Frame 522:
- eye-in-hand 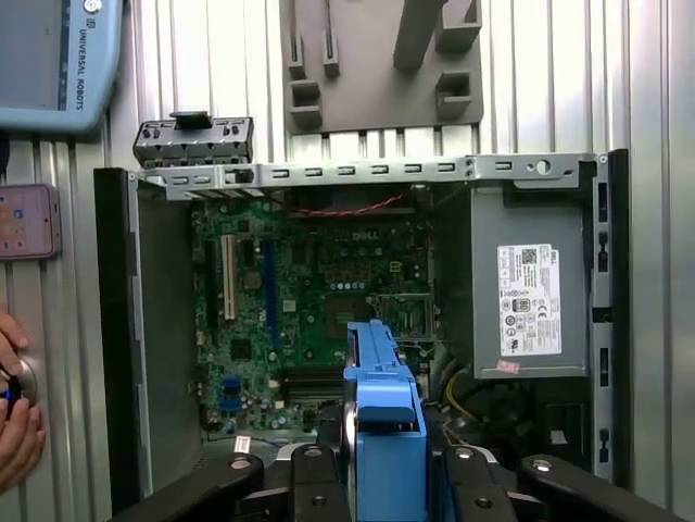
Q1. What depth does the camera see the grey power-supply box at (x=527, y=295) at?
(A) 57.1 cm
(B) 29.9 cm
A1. B

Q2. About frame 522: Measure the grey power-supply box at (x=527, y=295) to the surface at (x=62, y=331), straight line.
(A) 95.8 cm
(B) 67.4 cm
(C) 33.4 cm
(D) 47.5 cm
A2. D

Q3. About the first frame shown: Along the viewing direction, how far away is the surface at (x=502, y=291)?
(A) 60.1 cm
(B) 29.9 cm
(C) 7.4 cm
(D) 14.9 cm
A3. B

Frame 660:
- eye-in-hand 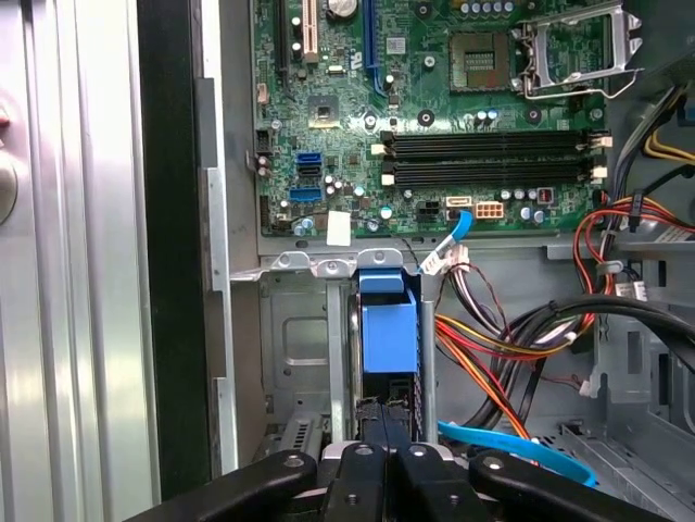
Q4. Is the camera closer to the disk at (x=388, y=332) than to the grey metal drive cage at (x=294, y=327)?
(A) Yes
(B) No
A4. A

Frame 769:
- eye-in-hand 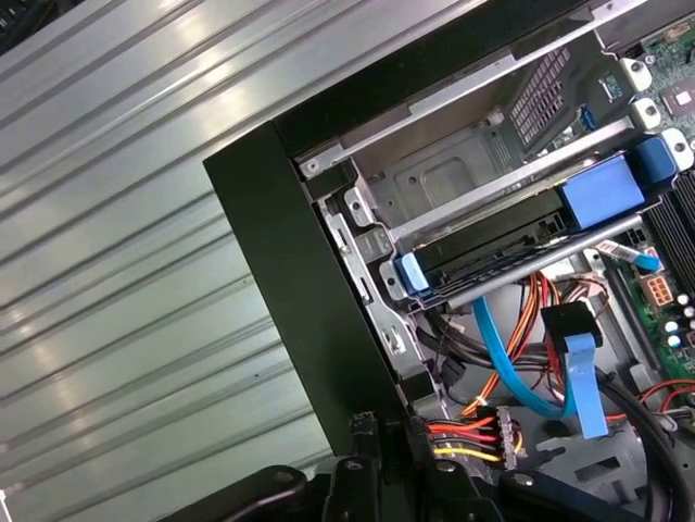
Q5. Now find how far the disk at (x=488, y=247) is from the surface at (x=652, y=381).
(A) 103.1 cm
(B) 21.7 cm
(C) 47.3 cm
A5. B

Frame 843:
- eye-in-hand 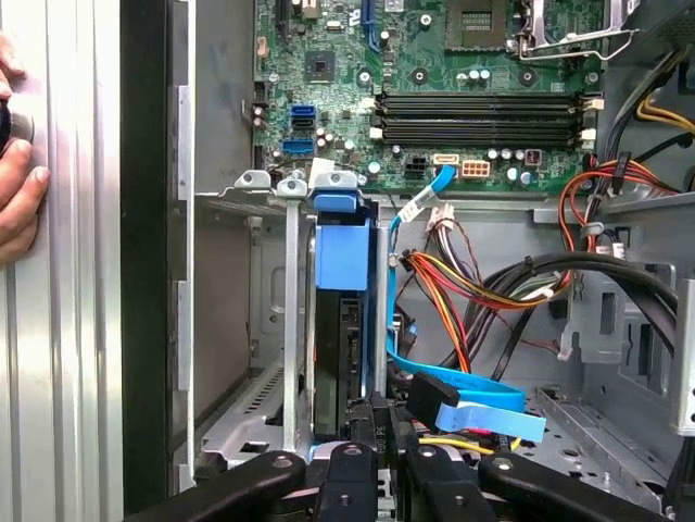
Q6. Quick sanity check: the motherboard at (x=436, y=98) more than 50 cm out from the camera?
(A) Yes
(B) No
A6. B

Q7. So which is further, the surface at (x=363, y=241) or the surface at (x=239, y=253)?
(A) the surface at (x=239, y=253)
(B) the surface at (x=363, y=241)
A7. A

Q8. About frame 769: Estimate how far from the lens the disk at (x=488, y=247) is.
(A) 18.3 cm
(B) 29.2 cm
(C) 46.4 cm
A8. A

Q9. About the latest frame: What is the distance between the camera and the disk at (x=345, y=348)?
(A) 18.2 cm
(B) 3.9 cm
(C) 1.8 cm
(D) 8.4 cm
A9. A

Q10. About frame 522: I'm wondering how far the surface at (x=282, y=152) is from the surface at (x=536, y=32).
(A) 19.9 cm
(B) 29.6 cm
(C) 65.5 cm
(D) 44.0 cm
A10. B

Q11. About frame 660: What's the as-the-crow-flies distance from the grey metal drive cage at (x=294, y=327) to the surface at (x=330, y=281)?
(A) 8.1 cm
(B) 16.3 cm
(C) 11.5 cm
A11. B

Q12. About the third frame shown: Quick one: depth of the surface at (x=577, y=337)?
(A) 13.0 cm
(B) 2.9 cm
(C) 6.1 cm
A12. A

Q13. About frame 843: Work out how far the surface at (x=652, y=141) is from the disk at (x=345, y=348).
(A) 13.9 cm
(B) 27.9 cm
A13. B

